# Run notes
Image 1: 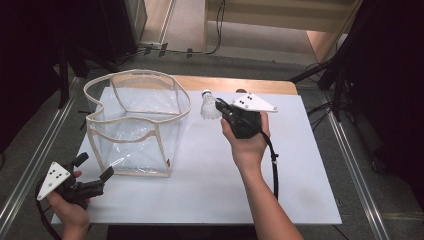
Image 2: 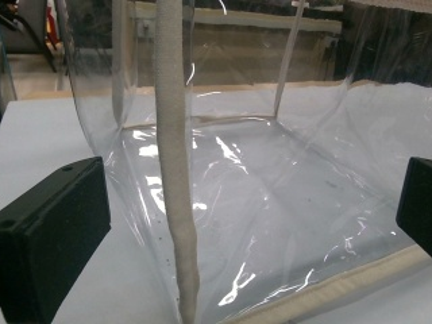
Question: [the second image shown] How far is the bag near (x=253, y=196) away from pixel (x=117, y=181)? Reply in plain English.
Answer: They're about 11.2 cm apart.

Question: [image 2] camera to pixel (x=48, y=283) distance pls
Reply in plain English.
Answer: Approximately 6.1 cm.

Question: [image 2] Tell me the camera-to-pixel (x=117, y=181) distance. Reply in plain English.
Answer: Pixel (x=117, y=181) sits about 24.0 cm away.

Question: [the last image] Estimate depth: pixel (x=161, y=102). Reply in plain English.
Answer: Around 10.0 cm.

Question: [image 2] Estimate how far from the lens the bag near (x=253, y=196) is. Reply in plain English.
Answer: Its depth is about 24.0 cm.

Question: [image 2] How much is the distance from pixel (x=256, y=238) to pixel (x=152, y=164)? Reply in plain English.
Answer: Roughly 11.8 cm in a straight line.

